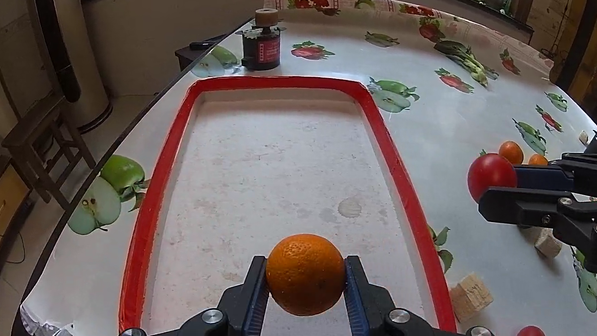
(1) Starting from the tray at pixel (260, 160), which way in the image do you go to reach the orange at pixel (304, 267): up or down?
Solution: down
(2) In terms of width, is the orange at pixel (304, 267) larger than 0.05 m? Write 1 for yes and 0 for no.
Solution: 0
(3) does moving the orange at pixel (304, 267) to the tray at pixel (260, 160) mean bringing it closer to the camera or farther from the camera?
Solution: farther
